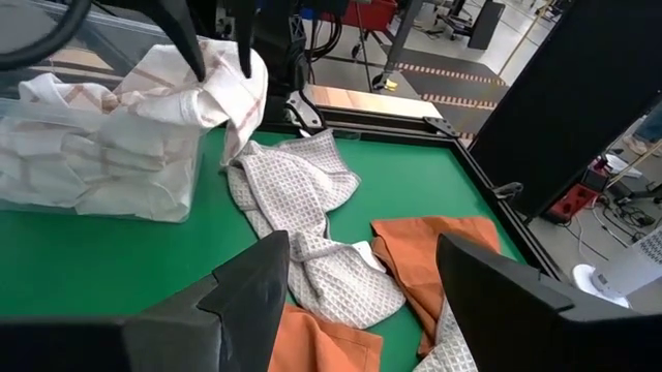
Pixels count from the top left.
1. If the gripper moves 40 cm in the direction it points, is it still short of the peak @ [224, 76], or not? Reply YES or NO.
NO
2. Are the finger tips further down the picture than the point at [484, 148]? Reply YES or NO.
YES
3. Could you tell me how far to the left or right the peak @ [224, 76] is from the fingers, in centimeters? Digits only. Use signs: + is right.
-10.8
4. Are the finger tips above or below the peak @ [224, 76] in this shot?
below
